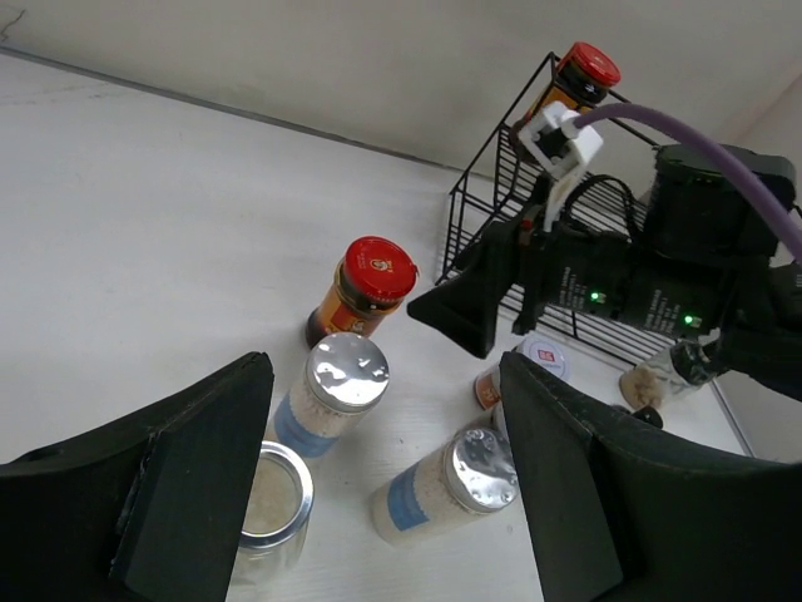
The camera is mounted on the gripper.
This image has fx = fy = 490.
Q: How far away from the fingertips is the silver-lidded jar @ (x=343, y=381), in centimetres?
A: From the end effector fingertips to the silver-lidded jar @ (x=343, y=381) it is 18.7 centimetres.
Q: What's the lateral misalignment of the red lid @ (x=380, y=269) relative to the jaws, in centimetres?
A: Compared with the fingertips, the red lid @ (x=380, y=269) sits off to the side by 1.4 centimetres to the left.
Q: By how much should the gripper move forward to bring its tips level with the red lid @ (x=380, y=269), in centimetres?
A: Along where the gripper points, the separation between its tips and the red lid @ (x=380, y=269) is 20.6 centimetres.
